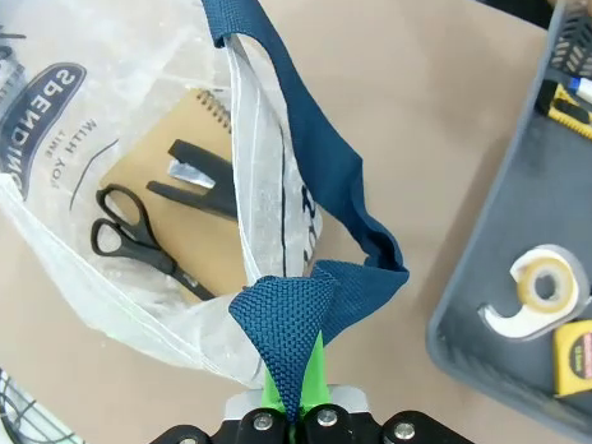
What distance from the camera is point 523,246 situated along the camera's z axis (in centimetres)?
38.0

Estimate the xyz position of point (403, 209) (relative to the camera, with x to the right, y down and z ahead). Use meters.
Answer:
(0.098, -0.012, 0.411)

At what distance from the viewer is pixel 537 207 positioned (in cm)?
38.2

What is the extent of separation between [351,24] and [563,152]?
249 millimetres

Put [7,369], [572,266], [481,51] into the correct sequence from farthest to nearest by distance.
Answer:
[7,369]
[481,51]
[572,266]

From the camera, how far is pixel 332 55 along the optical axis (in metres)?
0.454

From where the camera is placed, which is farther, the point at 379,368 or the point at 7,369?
the point at 7,369

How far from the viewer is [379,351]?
39.2 cm

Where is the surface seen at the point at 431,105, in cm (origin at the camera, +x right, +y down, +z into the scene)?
(13.0, -11.3, 42.2)

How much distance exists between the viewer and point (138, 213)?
1.403 ft

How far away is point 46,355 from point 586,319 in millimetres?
570

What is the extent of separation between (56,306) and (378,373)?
0.362 m

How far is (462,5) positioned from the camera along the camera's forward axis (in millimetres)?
430

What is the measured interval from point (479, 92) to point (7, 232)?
57.3cm

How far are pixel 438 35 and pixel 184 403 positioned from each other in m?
0.451

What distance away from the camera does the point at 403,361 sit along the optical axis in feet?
1.264

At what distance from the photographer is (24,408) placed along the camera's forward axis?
62.4cm

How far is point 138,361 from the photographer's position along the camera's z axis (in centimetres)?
44.2

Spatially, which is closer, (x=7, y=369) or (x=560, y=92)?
(x=560, y=92)

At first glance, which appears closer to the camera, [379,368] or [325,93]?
[379,368]

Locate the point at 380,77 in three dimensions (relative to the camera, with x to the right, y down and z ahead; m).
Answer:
(0.084, -0.144, 0.438)

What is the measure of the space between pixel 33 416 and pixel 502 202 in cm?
73.3

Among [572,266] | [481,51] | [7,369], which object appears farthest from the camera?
[7,369]
